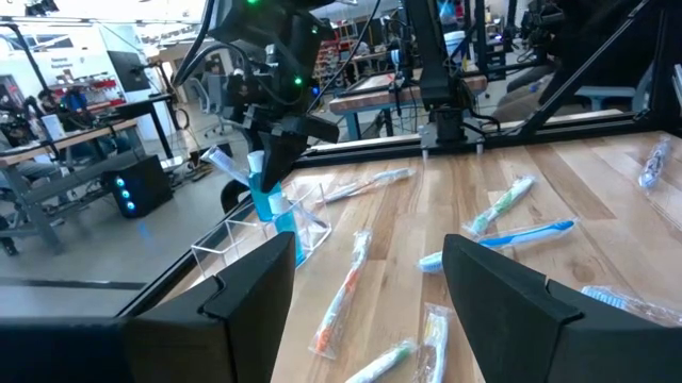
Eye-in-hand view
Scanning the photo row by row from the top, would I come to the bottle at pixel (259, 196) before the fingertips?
Yes.

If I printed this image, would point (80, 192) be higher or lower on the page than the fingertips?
In the image, point (80, 192) appears higher than the fingertips.

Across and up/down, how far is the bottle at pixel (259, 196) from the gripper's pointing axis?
It's 11.5 cm to the left and 9.2 cm down.

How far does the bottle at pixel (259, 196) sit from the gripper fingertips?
About 33.7 cm straight-line.

